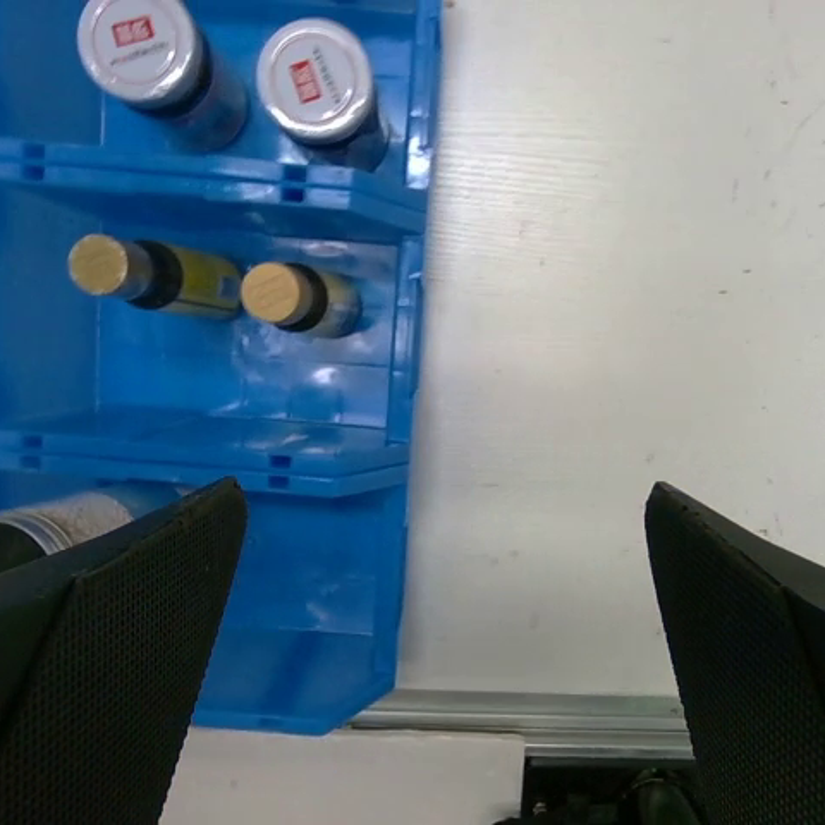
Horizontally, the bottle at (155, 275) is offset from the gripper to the left.
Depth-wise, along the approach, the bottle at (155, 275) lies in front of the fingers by 18.4 cm.
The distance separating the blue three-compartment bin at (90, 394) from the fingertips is 39.9 cm.
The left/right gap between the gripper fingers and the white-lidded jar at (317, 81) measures 7.7 cm left.
